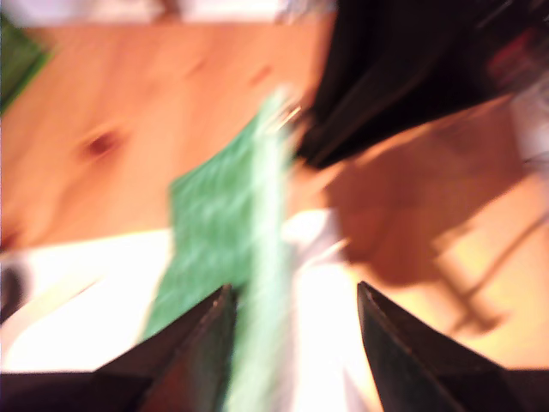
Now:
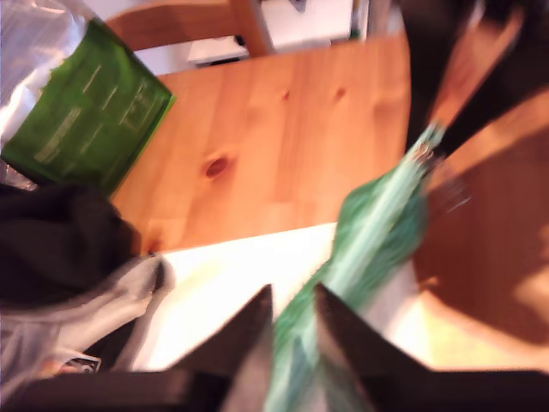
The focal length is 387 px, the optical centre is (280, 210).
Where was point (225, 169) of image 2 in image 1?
[113, 147]
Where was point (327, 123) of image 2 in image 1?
[241, 105]
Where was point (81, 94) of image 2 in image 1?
out of view
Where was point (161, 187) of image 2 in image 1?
[26, 163]
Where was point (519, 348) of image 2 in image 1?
hidden
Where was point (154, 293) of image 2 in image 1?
[3, 301]
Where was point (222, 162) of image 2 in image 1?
[110, 139]
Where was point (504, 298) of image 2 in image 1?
hidden
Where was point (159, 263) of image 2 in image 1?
[13, 262]
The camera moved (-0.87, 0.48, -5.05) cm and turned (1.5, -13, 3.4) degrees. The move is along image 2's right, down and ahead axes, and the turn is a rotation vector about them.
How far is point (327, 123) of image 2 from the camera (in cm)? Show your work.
Same point in image 1: (241, 105)
Lens distortion: small
With the camera's turn undone = (241, 105) rotated by (-1.5, 13, -3.4) degrees = (323, 116)
Parallax in y = 116 - 123 = -7 px, too small to triangulate
Depth by eye ≈ 39.6 cm
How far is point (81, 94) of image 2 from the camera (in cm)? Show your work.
Same point in image 1: out of view, so can't triangulate
Depth by eye ≈ 38.3 cm
